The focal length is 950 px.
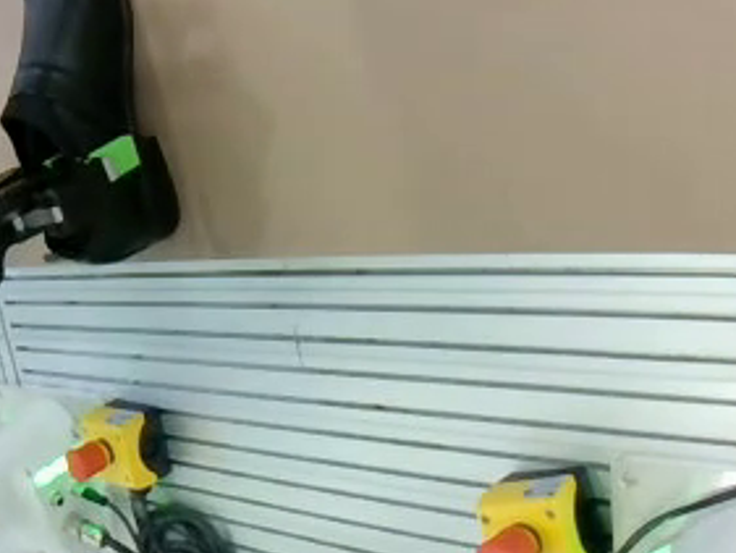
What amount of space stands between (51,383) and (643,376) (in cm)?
72.9

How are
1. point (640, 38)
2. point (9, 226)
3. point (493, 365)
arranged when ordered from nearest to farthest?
point (640, 38)
point (9, 226)
point (493, 365)

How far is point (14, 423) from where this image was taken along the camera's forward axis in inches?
41.64

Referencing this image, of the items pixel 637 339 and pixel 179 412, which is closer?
pixel 637 339

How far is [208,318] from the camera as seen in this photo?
90.5 centimetres

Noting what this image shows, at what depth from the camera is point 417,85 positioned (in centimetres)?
54.2

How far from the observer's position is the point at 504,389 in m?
0.732

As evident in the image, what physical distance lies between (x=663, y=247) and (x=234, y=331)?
0.499 metres

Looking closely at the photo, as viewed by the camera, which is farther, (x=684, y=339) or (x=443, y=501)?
(x=443, y=501)

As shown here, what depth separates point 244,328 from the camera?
881 mm

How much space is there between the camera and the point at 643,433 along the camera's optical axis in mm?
672

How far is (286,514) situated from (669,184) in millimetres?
582

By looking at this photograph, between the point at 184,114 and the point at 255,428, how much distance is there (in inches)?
14.50

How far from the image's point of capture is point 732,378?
620 millimetres

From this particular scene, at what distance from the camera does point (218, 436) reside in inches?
37.40

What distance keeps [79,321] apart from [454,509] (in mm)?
486

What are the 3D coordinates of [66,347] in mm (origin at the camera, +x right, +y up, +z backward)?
(-346, -79, -1058)

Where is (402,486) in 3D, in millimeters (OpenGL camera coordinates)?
(32, -183, -825)

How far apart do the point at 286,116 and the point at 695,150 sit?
0.261m

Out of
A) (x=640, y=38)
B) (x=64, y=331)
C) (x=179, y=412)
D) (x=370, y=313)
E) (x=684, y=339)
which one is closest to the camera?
(x=640, y=38)

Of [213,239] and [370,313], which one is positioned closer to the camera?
[213,239]

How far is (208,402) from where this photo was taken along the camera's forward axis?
94.2 cm

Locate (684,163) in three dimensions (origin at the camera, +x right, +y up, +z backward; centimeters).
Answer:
(16.2, 5.9, -46.6)
